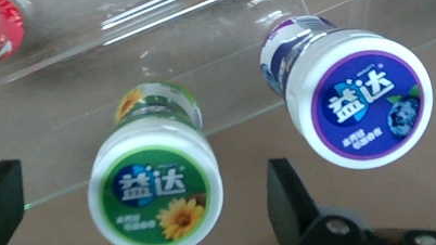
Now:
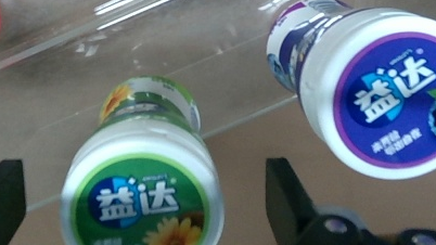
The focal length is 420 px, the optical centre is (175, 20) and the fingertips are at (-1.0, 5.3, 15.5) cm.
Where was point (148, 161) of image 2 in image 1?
[161, 152]
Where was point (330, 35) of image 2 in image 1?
[310, 51]
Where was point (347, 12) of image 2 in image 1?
[329, 30]
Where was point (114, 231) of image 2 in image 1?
[133, 209]
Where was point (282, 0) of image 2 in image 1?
[276, 15]
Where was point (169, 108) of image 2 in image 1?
[176, 110]
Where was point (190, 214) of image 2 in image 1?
[195, 195]
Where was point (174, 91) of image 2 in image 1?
[180, 95]
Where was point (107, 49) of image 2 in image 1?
[121, 57]
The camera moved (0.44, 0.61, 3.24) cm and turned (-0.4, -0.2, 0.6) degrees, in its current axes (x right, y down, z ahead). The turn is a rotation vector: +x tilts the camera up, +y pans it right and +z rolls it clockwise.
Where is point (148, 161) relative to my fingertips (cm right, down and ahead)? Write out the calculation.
In image 1: (161, 152)
Lens distortion: small
With the camera's turn undone = (161, 152) rotated by (0.4, 0.2, -0.6) degrees = (164, 149)
Shift in x = 164 - 148 = 16 px
Pixels from centre = 164 - 175 = -11 px
Depth = (focal length × move right - pixels from centre × move ahead) / shift = (420 × 0.44 - (-11) × 3.24) / 16 = (184.8 - (-35.64)) / 16 = 220.44 / 16 = 13.8 cm
Right of the camera = (x - centre x) × depth / focal length = (148 - 175) × 13.8 / 420 = -0.9 cm
Down from the camera = (y - centre y) × depth / focal length = (161 - 20) × 13.8 / 420 = 4.6 cm
From the fingertips = (right, down, depth) - fingertips = (-0.9, 4.6, 13.8) - (-1.0, 5.3, 15.5) = (0.1, -0.7, -1.7) cm
Between the fingers? yes
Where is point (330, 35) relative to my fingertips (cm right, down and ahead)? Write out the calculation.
In image 1: (310, 51)
Lens distortion: small
With the camera's turn undone = (310, 51) rotated by (0.4, 0.2, -0.6) degrees = (312, 47)
Shift in x = 312 - 330 = -18 px
Pixels from centre = 312 - 175 = 137 px
Depth = (focal length × move right - pixels from centre × move ahead) / shift = (420 × 0.44 - 137 × 3.24) / (-18) = (184.8 - 443.88) / (-18) = -259.08 / (-18) = 14.4 cm
Right of the camera = (x - centre x) × depth / focal length = (330 - 175) × 14.4 / 420 = 5.3 cm
Down from the camera = (y - centre y) × depth / focal length = (35 - 20) × 14.4 / 420 = 0.5 cm
From the fingertips = (right, down, depth) - fingertips = (5.3, 0.5, 14.4) - (-1.0, 5.3, 15.5) = (6.3, -4.8, -1.1) cm
Between the fingers? no
